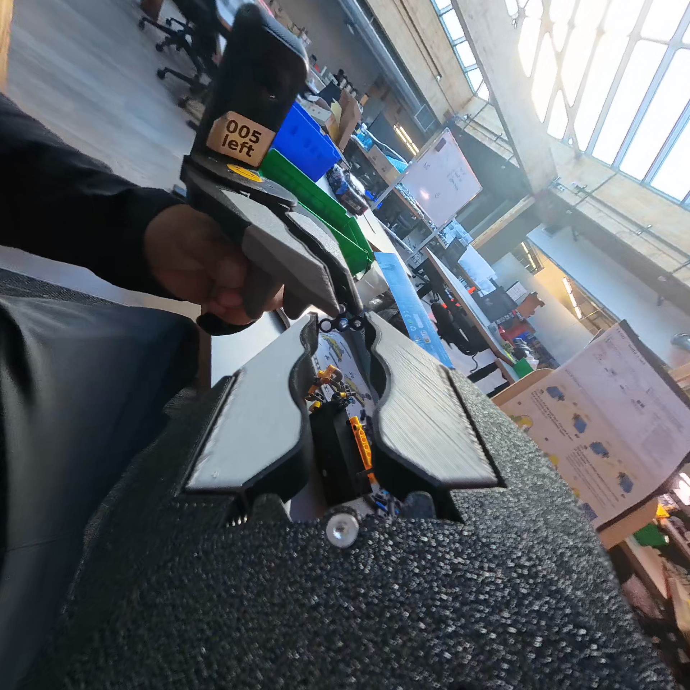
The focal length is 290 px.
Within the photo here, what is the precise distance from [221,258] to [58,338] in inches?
10.25

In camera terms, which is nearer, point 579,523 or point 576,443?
point 579,523

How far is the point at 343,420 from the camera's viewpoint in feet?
1.094

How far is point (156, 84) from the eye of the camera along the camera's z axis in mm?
2432

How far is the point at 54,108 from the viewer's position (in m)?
1.393

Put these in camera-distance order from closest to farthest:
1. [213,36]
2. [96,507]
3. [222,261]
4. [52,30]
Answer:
[222,261] < [96,507] < [52,30] < [213,36]

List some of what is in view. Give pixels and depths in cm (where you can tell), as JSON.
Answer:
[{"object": "blue box", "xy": [407, 298], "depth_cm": 54.5}, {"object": "instruction booklet", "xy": [335, 349], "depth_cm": 51.5}, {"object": "grey table", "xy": [239, 358]}, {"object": "printed sheet", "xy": [605, 410], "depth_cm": 60.3}, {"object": "yellow beam", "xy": [362, 442], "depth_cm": 32.0}]

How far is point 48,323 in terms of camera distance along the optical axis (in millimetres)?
307

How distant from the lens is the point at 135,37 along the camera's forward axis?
8.948 ft

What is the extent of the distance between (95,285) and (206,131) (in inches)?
44.32

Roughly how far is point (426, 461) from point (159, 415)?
376 millimetres

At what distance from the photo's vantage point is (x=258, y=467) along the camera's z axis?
0.066 metres

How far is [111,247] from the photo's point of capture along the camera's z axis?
209 millimetres

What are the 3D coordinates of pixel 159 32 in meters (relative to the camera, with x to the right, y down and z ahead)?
(-2.110, -3.547, 3.290)

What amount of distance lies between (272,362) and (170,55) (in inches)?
184.20

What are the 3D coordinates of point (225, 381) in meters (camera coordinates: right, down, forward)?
(-0.038, 0.011, 0.092)

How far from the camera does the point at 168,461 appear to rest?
2.65 inches

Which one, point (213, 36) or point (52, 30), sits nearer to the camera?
point (52, 30)
